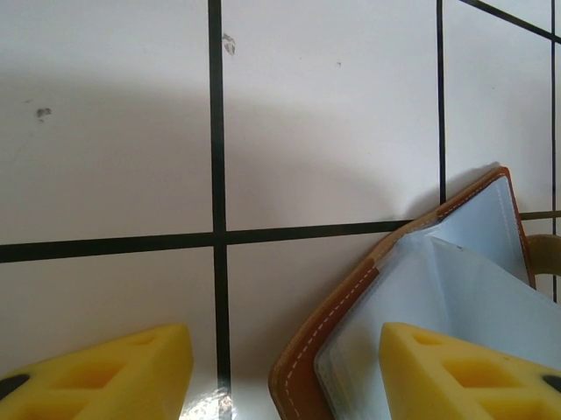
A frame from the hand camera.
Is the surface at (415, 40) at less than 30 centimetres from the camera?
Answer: yes
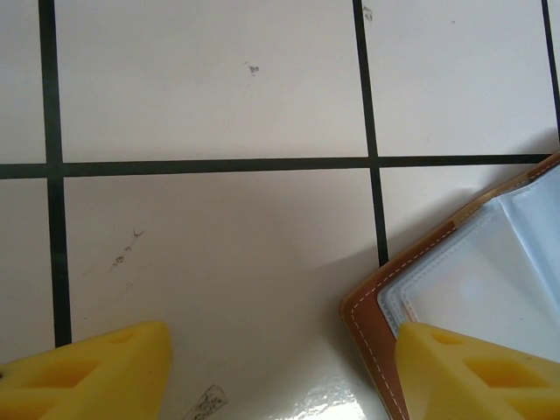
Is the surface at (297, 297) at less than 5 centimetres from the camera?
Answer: no
